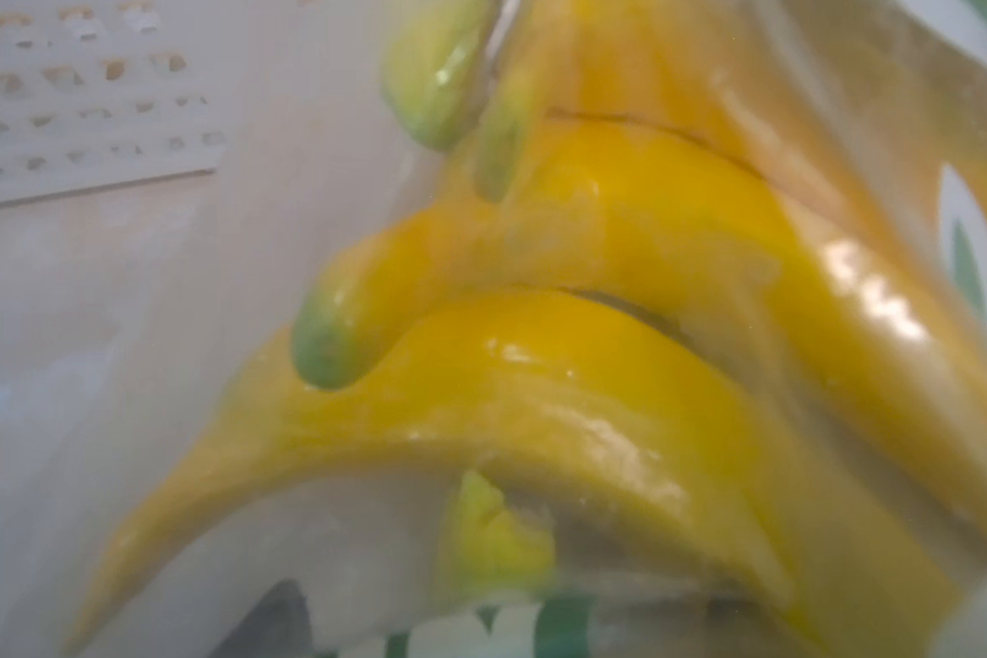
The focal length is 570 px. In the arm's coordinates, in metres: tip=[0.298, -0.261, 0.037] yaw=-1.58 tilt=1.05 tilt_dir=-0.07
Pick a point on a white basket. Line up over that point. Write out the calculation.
White basket: at (24, 46)
Spot straight below the gripper: (498, 629)
Error right in the picture ≈ -0.097 m
Error up in the picture ≈ 0.089 m
Picture right, in the arm's axes = (cos(yaw), sin(yaw)) = (cos(-1.58), sin(-1.58)) = (-0.009, -1.000)
Picture up, in the arm's axes = (-sin(yaw), cos(yaw)) = (1.000, -0.009)
Move = error right · picture right + error up · picture up = -0.097 · (-0.009, -1.000) + 0.089 · (1.000, -0.009) = (0.090, 0.096) m
Goal = tip + move = (0.298, -0.261) + (0.090, 0.096) = (0.388, -0.165) m
Length of the move = √(0.090² + 0.096²) = 0.132 m
Already lined up (within 0.02 m)? 0.132 ≥ 0.02, so no
